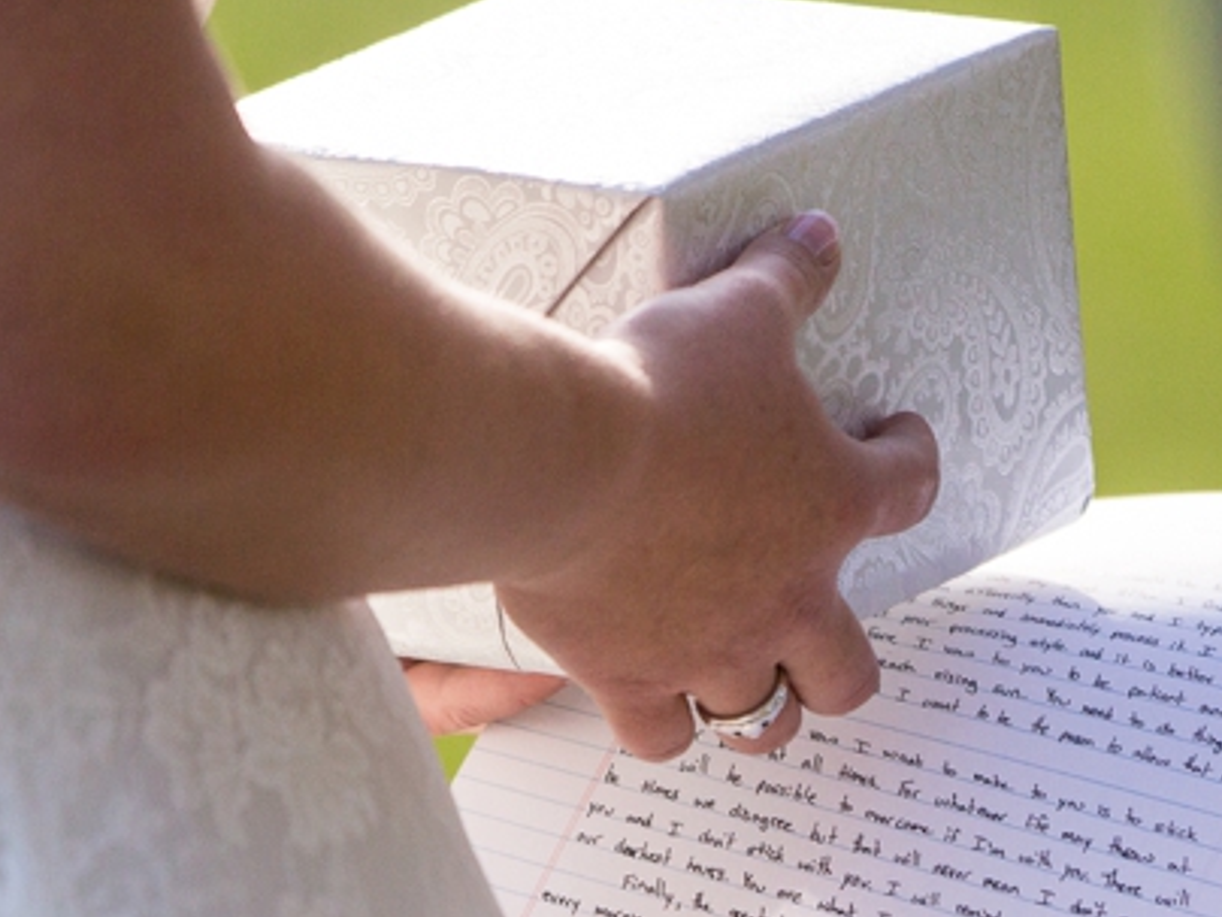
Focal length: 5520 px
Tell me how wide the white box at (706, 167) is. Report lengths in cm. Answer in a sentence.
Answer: The true width of the white box at (706, 167) is 14.2 cm.
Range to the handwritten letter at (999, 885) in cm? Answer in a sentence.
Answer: From the viewpoint of this photo, the handwritten letter at (999, 885) is 108.1 cm away.
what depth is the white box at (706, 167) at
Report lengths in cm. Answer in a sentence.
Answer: Looking through the camera, the white box at (706, 167) is about 103.8 cm away.
